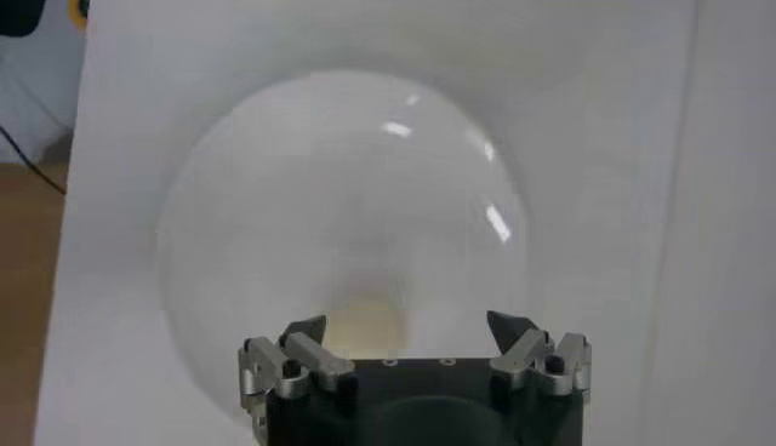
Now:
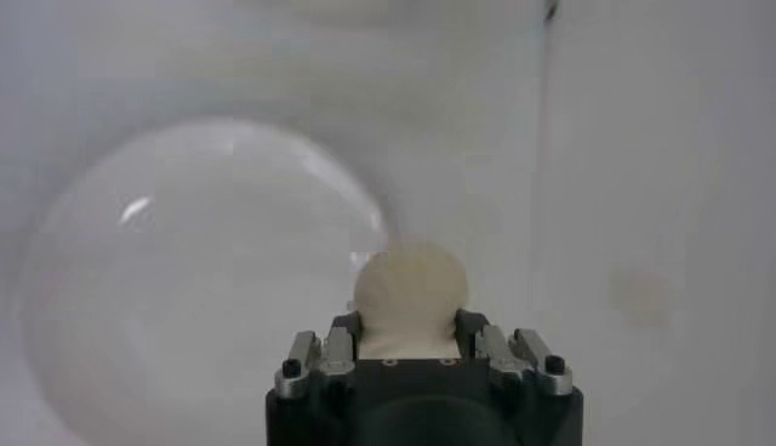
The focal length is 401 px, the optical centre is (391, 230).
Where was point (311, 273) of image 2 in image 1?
[430, 247]
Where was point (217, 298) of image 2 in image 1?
[335, 267]
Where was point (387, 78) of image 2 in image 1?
[520, 35]
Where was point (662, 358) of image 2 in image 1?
out of view
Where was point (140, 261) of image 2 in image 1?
[261, 220]
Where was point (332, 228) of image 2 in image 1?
[457, 199]
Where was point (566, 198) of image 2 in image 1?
[705, 182]
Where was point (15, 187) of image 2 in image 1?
[147, 134]
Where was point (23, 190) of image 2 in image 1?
[155, 139]
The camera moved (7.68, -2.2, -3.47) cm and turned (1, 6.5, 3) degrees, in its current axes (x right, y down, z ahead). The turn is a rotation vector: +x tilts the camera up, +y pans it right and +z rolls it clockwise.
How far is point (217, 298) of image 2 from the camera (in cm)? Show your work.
Match in image 1: (335, 267)
Lens distortion: small
Without the rotation = (335, 267) rotated by (-1, -6.5, -3) degrees = (290, 279)
Disparity in x = 290 - 217 = 73 px
Pixels from centre = 290 - 391 = -101 px
Depth = (focal length * move right - pixels from centre * move ahead) / disparity = (401 * 7.68 - (-101) * (-3.47)) / 73 = (3079.68 - 350.47) / 73 = 2729.21 / 73 = 37.4 cm
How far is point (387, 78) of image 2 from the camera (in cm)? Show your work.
Match in image 1: (520, 35)
Lens distortion: small
Without the rotation = (520, 35) rotated by (-1, -6.5, -3) degrees = (461, 44)
Disparity in x = 461 - 387 = 74 px
Pixels from centre = 461 - 391 = 70 px
Depth = (focal length * move right - pixels from centre * move ahead) / disparity = (401 * 7.68 - 70 * (-3.47)) / 74 = (3079.68 - (-242.9)) / 74 = 3322.58 / 74 = 44.9 cm
